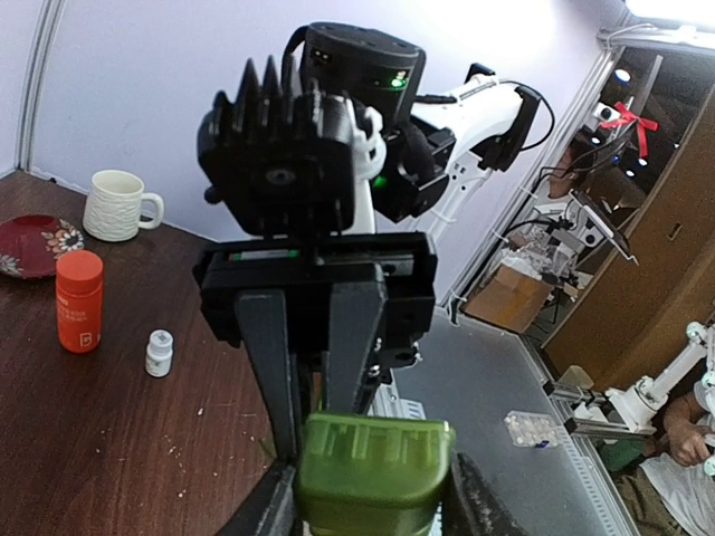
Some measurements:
Left or right: which lateral move takes the gripper toward the small white bottle at pixel <160, 348>?
Left
As the camera sees it, how much left or right, up or down, and forward or back does the orange bottle at pixel <80, 268> need to travel to get to the small white bottle at pixel <160, 348>?
Right by 6.4 cm / down by 8.5 cm / forward by 5.5 cm
